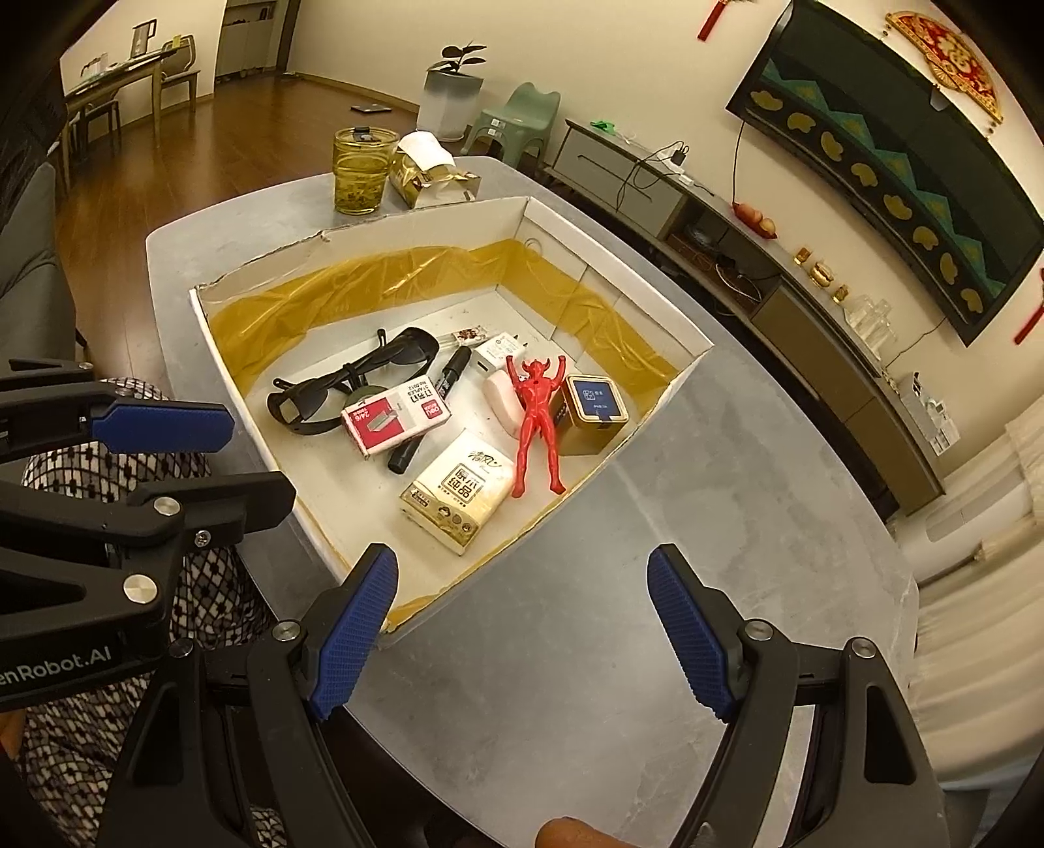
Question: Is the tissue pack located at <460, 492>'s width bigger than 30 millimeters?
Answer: Yes.

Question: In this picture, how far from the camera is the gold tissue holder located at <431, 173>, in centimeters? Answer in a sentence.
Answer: The depth of the gold tissue holder located at <431, 173> is 45.0 centimeters.

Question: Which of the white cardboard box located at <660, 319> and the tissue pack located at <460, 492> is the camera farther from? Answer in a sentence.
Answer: Of the white cardboard box located at <660, 319> and the tissue pack located at <460, 492>, the more distant from the viewpoint is the white cardboard box.

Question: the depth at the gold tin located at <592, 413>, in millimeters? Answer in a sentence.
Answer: The distance between the lens and the gold tin located at <592, 413> is 303 millimeters.

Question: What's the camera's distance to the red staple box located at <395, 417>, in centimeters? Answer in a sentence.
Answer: In camera coordinates, the red staple box located at <395, 417> has a depth of 26.6 centimeters.

